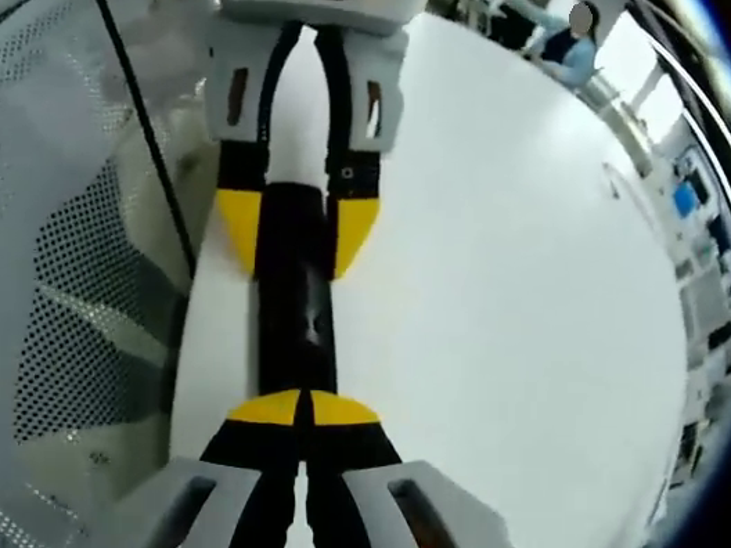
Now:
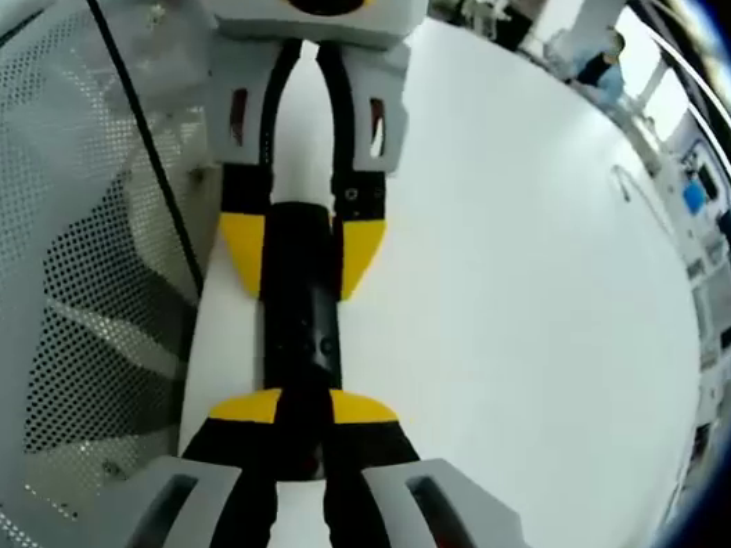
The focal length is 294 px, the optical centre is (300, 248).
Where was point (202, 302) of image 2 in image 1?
[195, 283]
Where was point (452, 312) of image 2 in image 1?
[442, 297]
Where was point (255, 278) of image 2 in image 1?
[250, 255]
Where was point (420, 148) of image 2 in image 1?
[412, 137]
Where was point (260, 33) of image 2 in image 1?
[266, 15]
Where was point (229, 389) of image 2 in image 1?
[222, 371]
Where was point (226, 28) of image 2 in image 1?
[230, 9]
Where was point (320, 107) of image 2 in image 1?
[316, 92]
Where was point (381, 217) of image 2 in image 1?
[375, 197]
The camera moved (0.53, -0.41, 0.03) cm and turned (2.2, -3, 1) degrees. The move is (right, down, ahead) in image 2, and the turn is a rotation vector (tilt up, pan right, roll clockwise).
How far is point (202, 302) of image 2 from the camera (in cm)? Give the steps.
In image 1: (195, 283)
Lens distortion: small
Corrected for the turn = (195, 283) rotated by (-2.2, 3, -1) degrees = (212, 295)
Shift in x = 212 − 202 = 10 px
Pixels from centre = 212 − 300 = -88 px
Depth = (focal length × move right − pixels from centre × move ahead) ÷ shift = (294 × 0.53 − (-88) × 0.03) ÷ 10 = (155.82 − (-2.64)) ÷ 10 = 158.46 ÷ 10 = 15.8 cm
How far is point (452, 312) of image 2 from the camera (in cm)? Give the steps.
In image 1: (442, 297)
Lens distortion: too large to triangulate
Depth by eye ≈ 16.4 cm
